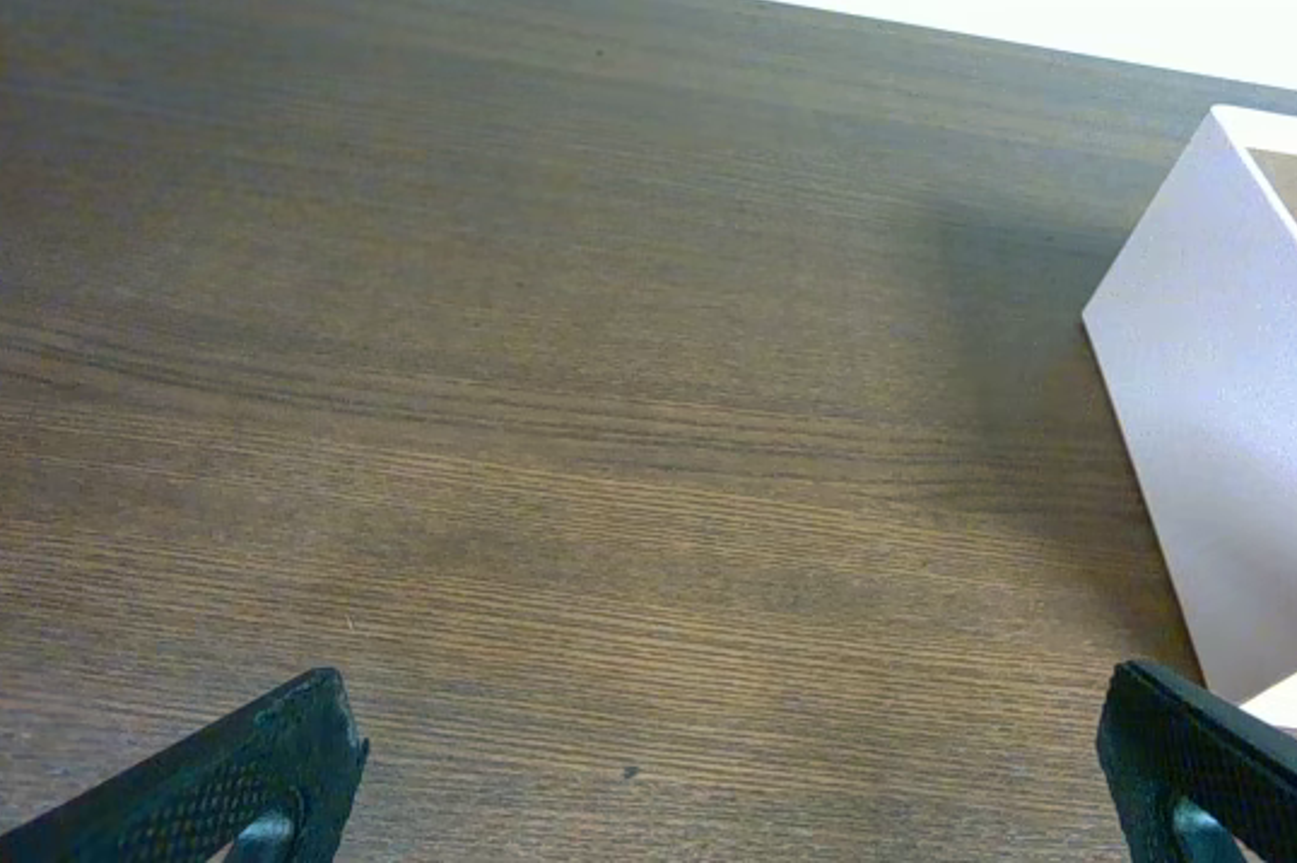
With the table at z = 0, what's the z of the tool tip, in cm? The tips are 12.6 cm up.
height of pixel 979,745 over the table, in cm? Its height is 0.0 cm.
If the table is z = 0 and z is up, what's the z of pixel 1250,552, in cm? Its height is 4.0 cm.
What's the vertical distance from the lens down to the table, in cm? The camera is at 22.0 cm.
